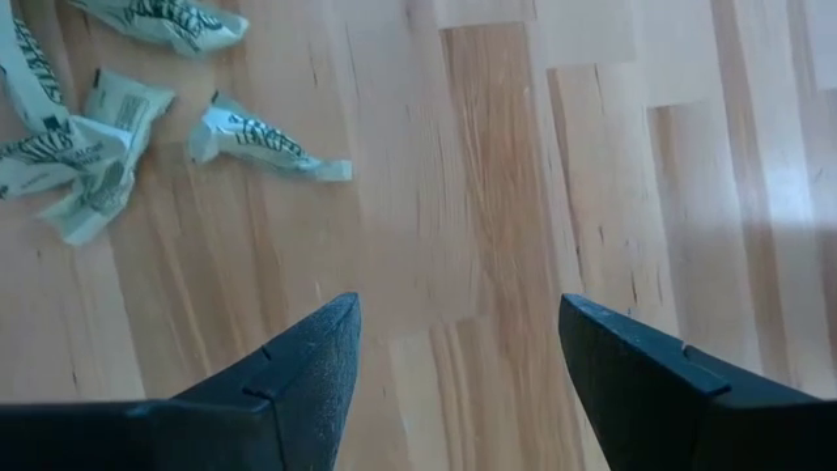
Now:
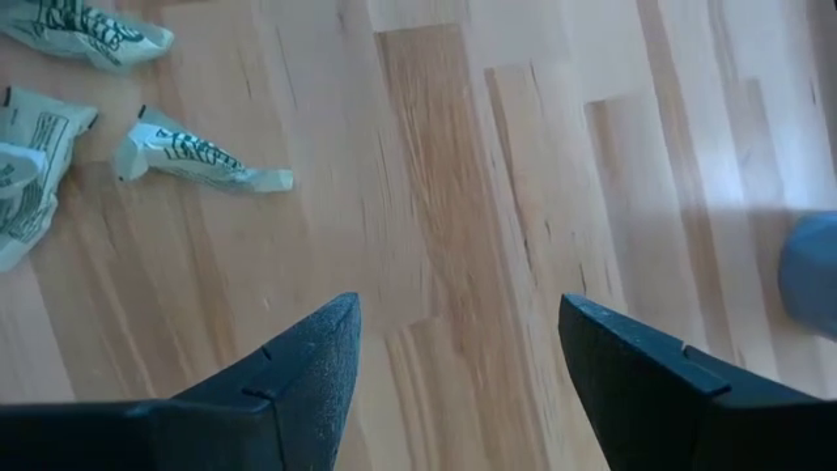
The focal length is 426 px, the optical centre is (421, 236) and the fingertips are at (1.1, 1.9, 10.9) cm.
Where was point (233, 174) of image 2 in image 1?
[297, 162]
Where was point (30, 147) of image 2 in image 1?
[116, 126]
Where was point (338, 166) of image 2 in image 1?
[396, 160]
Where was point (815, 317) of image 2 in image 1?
out of view
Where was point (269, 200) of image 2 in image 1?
[328, 190]
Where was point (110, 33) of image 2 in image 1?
[193, 21]
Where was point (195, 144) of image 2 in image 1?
[263, 131]
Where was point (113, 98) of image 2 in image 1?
[190, 83]
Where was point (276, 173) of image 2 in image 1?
[338, 163]
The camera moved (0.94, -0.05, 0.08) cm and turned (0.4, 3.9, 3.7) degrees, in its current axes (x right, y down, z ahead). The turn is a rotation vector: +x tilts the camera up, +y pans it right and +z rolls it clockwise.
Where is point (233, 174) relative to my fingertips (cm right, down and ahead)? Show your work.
In image 1: (297, 162)
Lens distortion: small
With the camera's turn undone = (297, 162) rotated by (-0.4, -3.9, -3.7) degrees = (260, 173)
Parallax in x = 260 − 233 = 27 px
Pixels from centre = 260 − 421 = -161 px
Depth = (focal length × move right − pixels from centre × move ahead) ÷ parallax = (426 × 0.94 − (-161) × 0.08) ÷ 27 = (400.44 − (-12.88)) ÷ 27 = 413.32 ÷ 27 = 15.3 cm
Right of the camera = (x − centre x) × depth ÷ focal length = (233 − 421) × 15.3 ÷ 426 = -6.8 cm
Down from the camera = (y − centre y) × depth ÷ focal length = (174 − 236) × 15.3 ÷ 426 = -2.2 cm
Offset = (right, down, depth) − fingertips = (-6.8, -2.2, 15.3) − (1.1, 1.9, 10.9) = (-7.9, -4.1, 4.4) cm
Between the fingers? no
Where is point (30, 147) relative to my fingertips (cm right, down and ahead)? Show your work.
In image 1: (116, 126)
Lens distortion: small
With the camera's turn undone = (116, 126) rotated by (-0.4, -3.9, -3.7) degrees = (64, 145)
Parallax in x = 64 − 30 = 34 px
Pixels from centre = 64 − 421 = -357 px
Depth = (focal length × move right − pixels from centre × move ahead) ÷ parallax = (426 × 0.94 − (-357) × 0.08) ÷ 34 = (400.44 − (-28.56)) ÷ 34 = 429 ÷ 34 = 12.6 cm
Right of the camera ≈ -11.7 cm
Down from the camera ≈ -2.7 cm
Offset = (right, down, depth) − fingertips = (-11.7, -2.7, 12.6) − (1.1, 1.9, 10.9) = (-12.8, -4.6, 1.7) cm
Between the fingers? no
